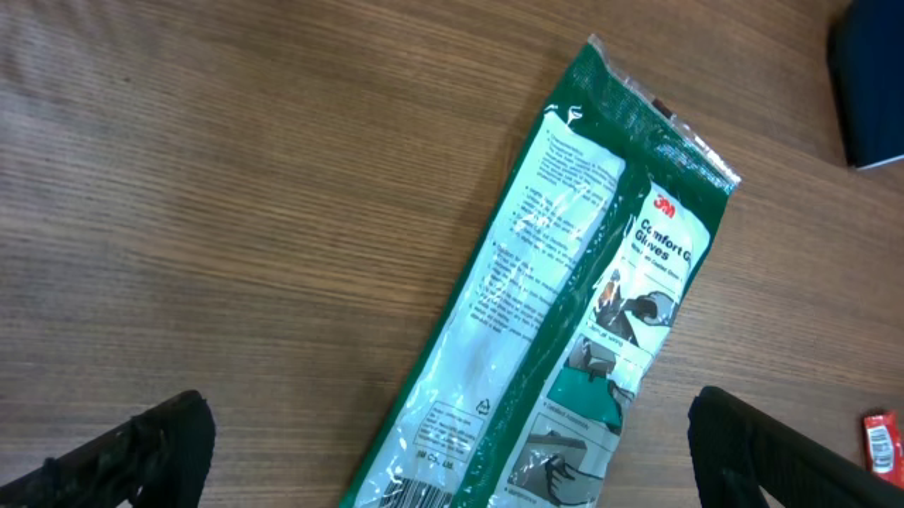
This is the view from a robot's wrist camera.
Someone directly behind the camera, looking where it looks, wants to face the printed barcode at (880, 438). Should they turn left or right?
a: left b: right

b

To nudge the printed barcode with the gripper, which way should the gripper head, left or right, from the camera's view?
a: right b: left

a

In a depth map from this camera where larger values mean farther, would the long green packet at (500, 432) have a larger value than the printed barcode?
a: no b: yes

a

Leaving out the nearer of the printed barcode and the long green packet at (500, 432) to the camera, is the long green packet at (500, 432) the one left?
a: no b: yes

a

